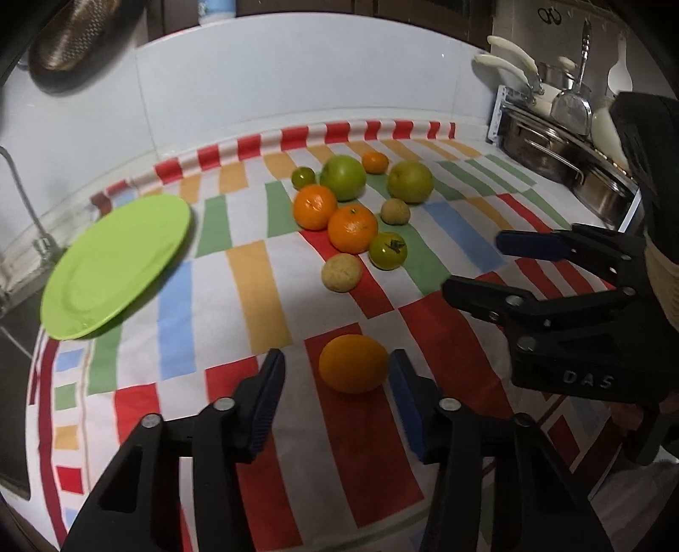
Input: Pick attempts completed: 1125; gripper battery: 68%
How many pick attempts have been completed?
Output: 1125 pick attempts have been completed.
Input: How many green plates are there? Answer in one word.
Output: One
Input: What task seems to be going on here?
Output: A gripper is reaching to pick up a round fruit from the striped cloth.
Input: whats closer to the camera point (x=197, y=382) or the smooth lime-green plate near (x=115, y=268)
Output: point (x=197, y=382)
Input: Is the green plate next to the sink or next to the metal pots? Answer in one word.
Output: Sink
